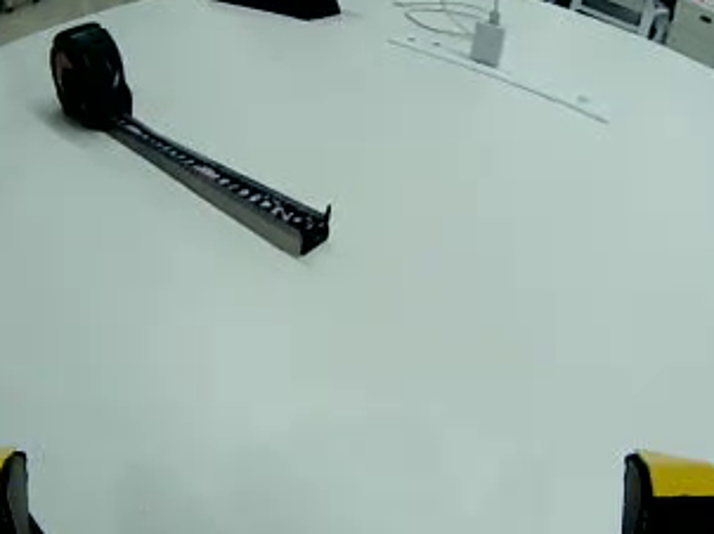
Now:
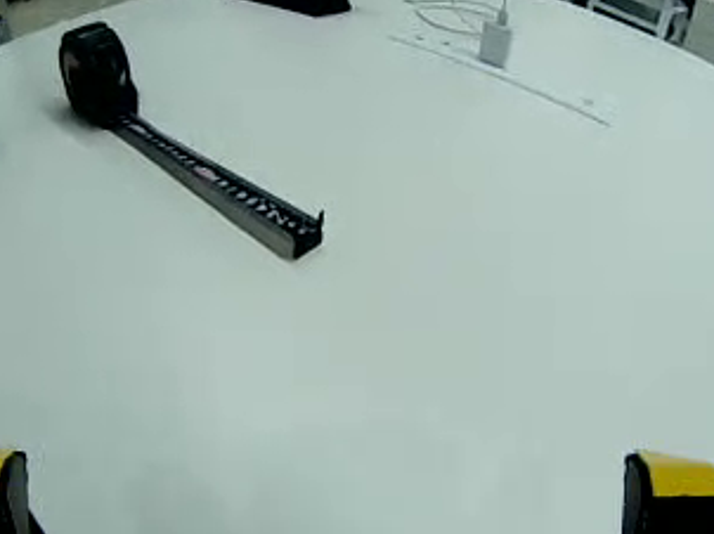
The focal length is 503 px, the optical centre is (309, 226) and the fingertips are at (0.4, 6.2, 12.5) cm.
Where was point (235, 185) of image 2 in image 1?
[236, 183]
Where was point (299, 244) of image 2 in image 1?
[306, 239]
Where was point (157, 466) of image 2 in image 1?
[155, 466]
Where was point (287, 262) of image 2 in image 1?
[293, 257]
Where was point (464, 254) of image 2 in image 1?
[472, 246]
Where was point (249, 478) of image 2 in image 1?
[249, 478]
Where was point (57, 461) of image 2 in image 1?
[56, 463]
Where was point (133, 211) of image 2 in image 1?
[132, 211]
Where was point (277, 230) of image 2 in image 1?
[283, 226]
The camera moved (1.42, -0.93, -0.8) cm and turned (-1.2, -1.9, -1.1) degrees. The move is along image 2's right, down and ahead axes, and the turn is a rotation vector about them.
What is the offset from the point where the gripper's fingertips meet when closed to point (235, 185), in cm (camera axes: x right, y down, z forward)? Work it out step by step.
In image 1: (236, 183)
Lens distortion: small
Without the rotation = (236, 183) rotated by (1.2, 1.9, 1.1) degrees = (254, 171)
Shift in x = 254 - 235 = 19 px
Pixels from centre = 254 - 309 = -55 px
Depth = (focal length * move right - pixels from centre * move ahead) / shift = (503 * 1.42 - (-55) * (-0.8)) / 19 = (714.26 - 44) / 19 = 670.26 / 19 = 35.3 cm
Right of the camera = (x - centre x) * depth / focal length = (235 - 309) * 35.3 / 503 = -5.2 cm
Down from the camera = (y - centre y) * depth / focal length = (185 - 226) * 35.3 / 503 = -2.9 cm
From the fingertips = (right, down, depth) - fingertips = (-5.2, -2.9, 35.3) - (0.4, 6.2, 12.5) = (-5.6, -9.1, 22.8) cm
Would the fingertips close on that exact spot? no
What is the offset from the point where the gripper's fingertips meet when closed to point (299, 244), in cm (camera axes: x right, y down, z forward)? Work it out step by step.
In image 1: (306, 239)
Lens distortion: small
Without the rotation = (306, 239) rotated by (1.2, 1.9, 1.1) degrees = (323, 229)
Shift in x = 323 - 299 = 24 px
Pixels from centre = 323 - 309 = 14 px
Depth = (focal length * move right - pixels from centre * move ahead) / shift = (503 * 1.42 - 14 * (-0.8)) / 24 = (714.26 - (-11.2)) / 24 = 725.46 / 24 = 30.2 cm
Right of the camera = (x - centre x) * depth / focal length = (299 - 309) * 30.2 / 503 = -0.6 cm
Down from the camera = (y - centre y) * depth / focal length = (244 - 226) * 30.2 / 503 = 1.1 cm
From the fingertips = (right, down, depth) - fingertips = (-0.6, 1.1, 30.2) - (0.4, 6.2, 12.5) = (-1.0, -5.1, 17.7) cm
Would the fingertips close on that exact spot? no
